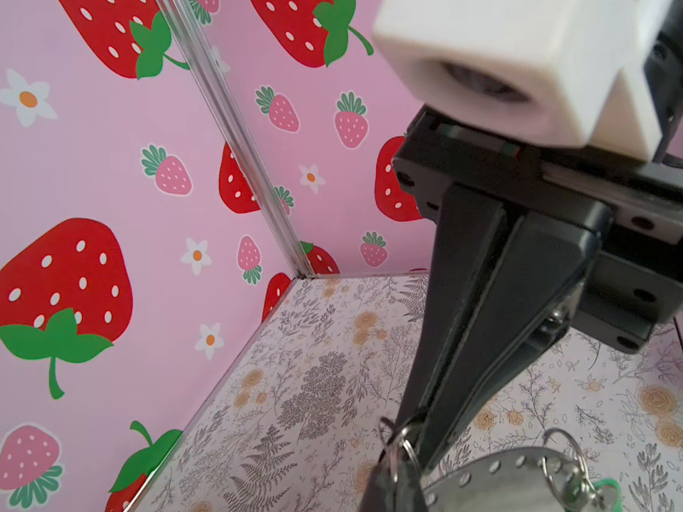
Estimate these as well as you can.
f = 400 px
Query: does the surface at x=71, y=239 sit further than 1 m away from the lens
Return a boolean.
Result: false
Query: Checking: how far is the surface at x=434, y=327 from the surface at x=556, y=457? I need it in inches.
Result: 2.4 in
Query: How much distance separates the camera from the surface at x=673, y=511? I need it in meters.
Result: 0.337 m
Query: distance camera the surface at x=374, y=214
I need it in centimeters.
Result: 82.2 cm
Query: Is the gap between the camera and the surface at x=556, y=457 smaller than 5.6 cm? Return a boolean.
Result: false
